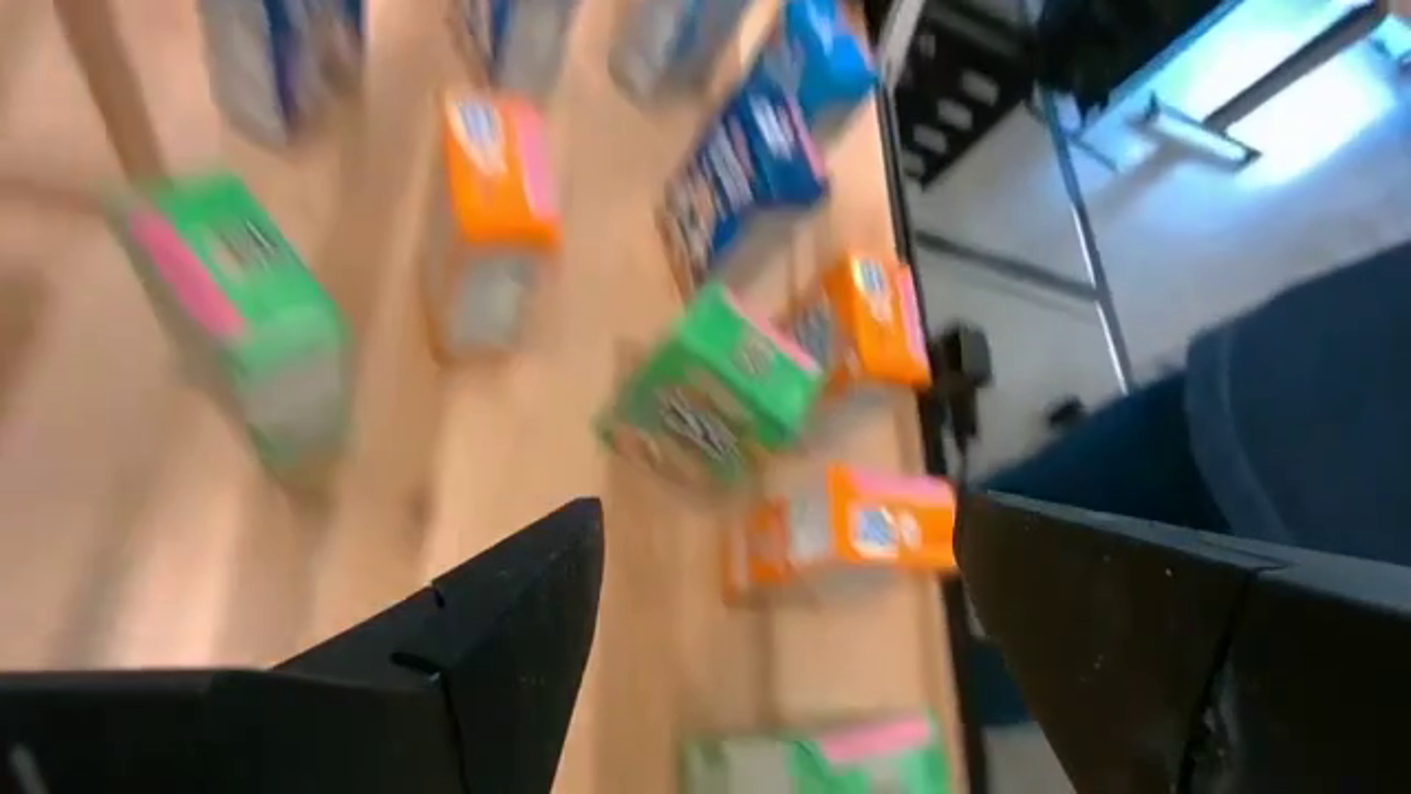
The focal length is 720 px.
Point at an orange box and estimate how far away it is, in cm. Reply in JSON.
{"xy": [497, 234], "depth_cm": 30.6}
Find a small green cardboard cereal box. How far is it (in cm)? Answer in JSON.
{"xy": [878, 757], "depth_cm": 29.2}
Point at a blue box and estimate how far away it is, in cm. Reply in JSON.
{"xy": [746, 188], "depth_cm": 39.6}
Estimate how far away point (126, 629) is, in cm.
29.1
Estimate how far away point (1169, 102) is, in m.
3.23
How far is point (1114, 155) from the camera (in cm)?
312.3
